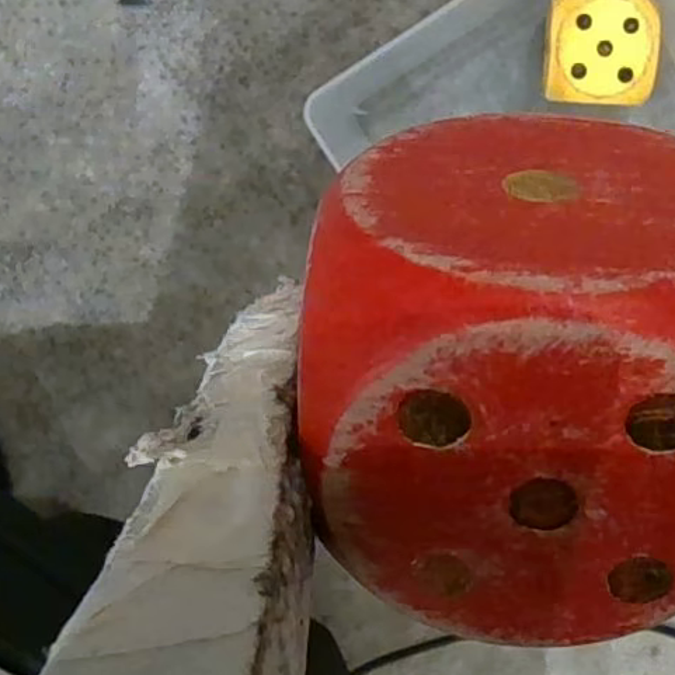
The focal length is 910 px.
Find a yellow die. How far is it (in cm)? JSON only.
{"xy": [605, 21], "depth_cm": 41.7}
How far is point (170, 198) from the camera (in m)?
0.50
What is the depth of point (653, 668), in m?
0.59
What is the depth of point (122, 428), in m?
0.55
